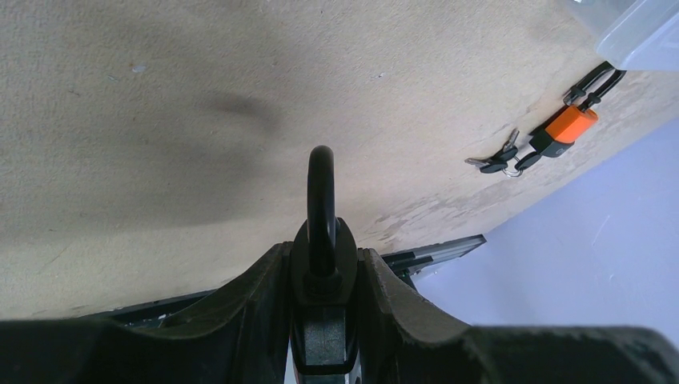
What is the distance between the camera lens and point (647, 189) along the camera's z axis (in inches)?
22.08

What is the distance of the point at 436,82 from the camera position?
170mm

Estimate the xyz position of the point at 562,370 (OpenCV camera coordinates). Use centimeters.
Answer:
(2.0, 1.6, 3.1)

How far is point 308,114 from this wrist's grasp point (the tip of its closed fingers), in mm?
60

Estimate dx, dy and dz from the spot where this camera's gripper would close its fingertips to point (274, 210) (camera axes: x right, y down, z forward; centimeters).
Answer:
(-3.7, -1.5, 6.9)

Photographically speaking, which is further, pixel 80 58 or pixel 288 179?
pixel 288 179

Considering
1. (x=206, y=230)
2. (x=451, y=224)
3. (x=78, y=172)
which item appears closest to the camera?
(x=78, y=172)

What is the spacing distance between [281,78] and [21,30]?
2.77 inches

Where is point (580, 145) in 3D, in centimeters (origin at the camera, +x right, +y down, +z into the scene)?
(27.9, -5.9, 40.4)

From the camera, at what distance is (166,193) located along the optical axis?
0.513 feet

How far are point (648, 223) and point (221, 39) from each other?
713 millimetres

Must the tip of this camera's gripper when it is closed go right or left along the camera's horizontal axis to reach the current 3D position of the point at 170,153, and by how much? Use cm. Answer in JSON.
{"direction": "left", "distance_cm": 6.2}

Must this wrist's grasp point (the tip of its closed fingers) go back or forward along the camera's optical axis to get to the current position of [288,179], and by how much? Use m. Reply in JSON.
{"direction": "forward", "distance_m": 0.043}

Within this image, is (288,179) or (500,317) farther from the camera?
(500,317)

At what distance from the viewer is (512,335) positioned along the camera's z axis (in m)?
0.033

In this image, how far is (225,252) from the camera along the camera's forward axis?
24.1 cm

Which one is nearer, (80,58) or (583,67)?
(80,58)

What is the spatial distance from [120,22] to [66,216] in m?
0.095

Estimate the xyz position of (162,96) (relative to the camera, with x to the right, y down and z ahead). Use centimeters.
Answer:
(-6.0, -3.2, 11.2)

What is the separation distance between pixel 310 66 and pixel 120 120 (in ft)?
0.221

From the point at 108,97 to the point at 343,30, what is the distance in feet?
0.258

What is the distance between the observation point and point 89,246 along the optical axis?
167mm

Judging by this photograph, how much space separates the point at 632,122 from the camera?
16.37 inches

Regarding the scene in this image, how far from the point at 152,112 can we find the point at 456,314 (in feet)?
2.682

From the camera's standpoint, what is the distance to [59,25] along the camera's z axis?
0.273 ft

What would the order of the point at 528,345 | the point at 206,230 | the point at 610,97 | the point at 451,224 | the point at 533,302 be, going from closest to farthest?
the point at 528,345 < the point at 206,230 < the point at 610,97 < the point at 451,224 < the point at 533,302

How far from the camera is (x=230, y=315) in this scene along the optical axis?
0.072m
